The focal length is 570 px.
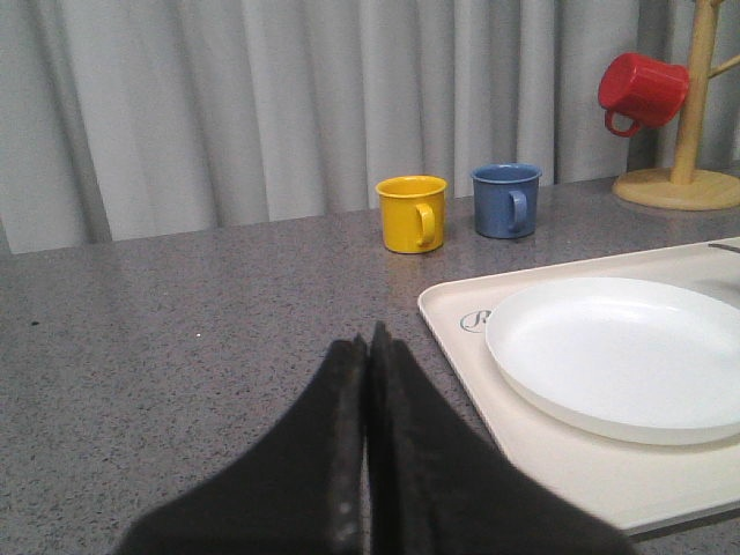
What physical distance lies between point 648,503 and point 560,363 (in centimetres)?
12.5

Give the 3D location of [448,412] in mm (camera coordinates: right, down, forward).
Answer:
(12, 25, 89)

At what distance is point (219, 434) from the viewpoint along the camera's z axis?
366mm

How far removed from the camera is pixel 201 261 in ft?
2.147

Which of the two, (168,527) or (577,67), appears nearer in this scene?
(168,527)

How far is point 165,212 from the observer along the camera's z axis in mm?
747

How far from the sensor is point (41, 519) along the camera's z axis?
12.25 inches

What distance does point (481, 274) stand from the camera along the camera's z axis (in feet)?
1.839

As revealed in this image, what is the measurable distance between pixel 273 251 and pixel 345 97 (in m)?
0.233

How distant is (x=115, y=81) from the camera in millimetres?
681

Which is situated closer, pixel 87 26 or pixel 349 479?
pixel 349 479

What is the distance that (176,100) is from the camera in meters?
0.700

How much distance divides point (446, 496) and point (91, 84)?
0.735m

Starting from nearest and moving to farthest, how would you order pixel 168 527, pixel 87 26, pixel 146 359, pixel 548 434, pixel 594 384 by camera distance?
pixel 168 527 → pixel 548 434 → pixel 594 384 → pixel 146 359 → pixel 87 26

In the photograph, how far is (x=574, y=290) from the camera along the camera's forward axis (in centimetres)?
47.7

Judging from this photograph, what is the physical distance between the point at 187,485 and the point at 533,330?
271 millimetres

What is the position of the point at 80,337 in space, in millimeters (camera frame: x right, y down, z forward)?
(-257, 75, 506)

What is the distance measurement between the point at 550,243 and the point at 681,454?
1.085ft

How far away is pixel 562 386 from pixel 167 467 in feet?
0.836

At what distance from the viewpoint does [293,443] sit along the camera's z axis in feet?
0.252

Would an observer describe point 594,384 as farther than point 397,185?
No

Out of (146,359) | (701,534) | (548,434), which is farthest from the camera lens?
(146,359)

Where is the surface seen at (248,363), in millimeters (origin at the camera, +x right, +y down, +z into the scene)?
(-95, 87, 440)
